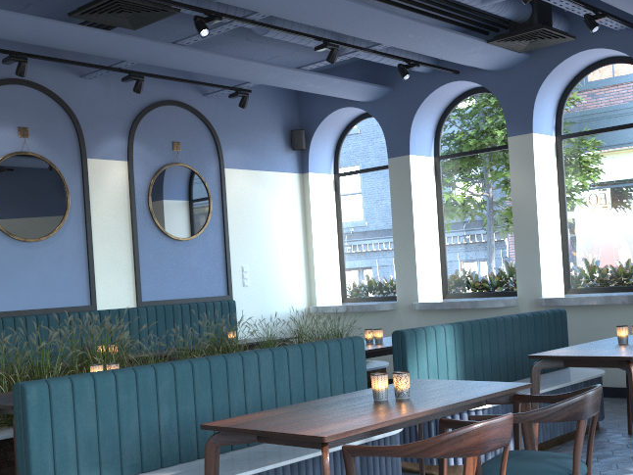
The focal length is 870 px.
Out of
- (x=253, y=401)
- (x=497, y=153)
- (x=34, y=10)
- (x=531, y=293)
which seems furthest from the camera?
(x=497, y=153)

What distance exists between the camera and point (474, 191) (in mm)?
9916

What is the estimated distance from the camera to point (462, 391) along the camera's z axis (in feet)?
12.9

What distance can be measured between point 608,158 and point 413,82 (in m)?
2.39

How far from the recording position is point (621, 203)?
869 cm

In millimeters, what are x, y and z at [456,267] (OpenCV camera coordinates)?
(1634, 355, 10096)

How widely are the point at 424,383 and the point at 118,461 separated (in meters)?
1.52

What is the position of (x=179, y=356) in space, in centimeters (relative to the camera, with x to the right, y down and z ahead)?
(-112, 98, 715)

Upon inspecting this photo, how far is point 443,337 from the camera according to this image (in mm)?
5866

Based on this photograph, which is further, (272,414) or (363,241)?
(363,241)

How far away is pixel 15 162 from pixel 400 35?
3.77 meters

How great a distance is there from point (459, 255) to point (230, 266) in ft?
8.71

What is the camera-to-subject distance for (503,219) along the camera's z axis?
31.7 feet

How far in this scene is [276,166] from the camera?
35.5 feet

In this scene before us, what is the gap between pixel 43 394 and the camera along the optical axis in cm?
375

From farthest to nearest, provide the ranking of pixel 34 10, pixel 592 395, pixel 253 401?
pixel 34 10 > pixel 253 401 > pixel 592 395

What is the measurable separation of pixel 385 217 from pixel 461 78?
214cm

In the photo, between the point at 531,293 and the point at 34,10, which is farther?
the point at 531,293

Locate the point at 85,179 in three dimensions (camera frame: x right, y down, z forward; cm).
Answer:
(-230, -57, 885)

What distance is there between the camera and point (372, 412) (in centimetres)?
349

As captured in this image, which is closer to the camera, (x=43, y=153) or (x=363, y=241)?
(x=43, y=153)

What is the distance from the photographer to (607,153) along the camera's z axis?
8.81 m

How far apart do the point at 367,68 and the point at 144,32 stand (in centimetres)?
273
